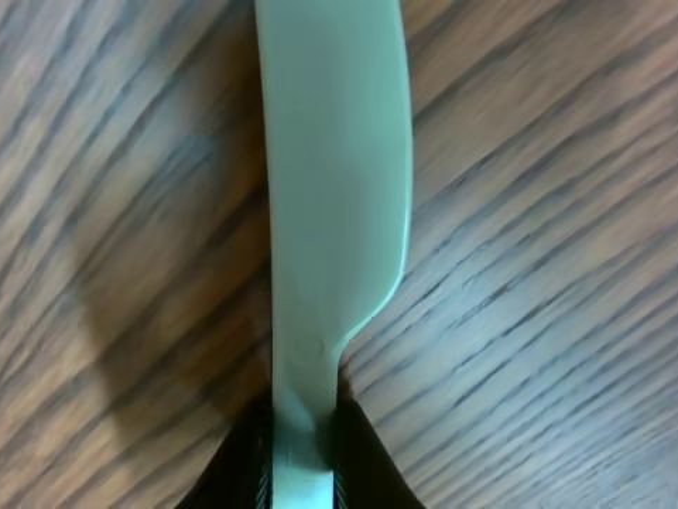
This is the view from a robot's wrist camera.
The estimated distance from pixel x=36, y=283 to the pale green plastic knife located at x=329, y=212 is five centimetres.
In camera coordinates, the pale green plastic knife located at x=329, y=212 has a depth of seven centimetres.
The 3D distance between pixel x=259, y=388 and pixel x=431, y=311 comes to four centimetres.
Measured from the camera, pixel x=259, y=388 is nine centimetres away.
